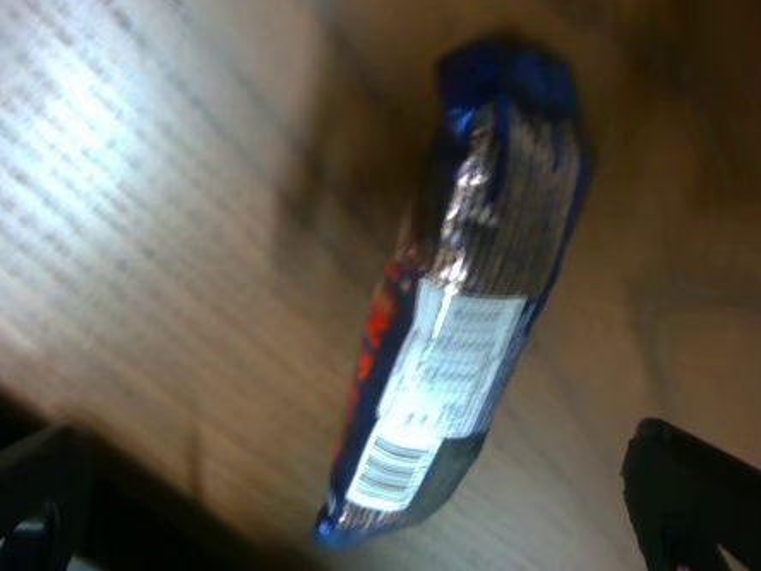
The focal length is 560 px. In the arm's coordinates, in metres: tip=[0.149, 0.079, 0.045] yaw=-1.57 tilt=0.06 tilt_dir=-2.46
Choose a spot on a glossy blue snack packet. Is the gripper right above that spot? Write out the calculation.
Glossy blue snack packet: at (472, 268)
Where the gripper would land: (343, 283)
Gap right in the picture ≈ 0.025 m
Gap up in the picture ≈ 0.020 m
Picture right, in the arm's axes = (cos(yaw), sin(yaw)) = (cos(-1.57), sin(-1.57)) = (0.001, -1.000)
Picture up, in the arm's axes = (-sin(yaw), cos(yaw)) = (1.000, 0.001)
Move = gap right × picture right + gap up × picture up = 0.025 × (0.001, -1.000) + 0.020 × (1.000, 0.001) = (0.020, -0.025) m
New position = tip + move = (0.149, 0.079) + (0.020, -0.025) = (0.169, 0.054) m
Length of the move = √(0.020² + (-0.025)²) = 0.032 m
Lined up (within 0.02 m)? 0.032 ≥ 0.02, so no
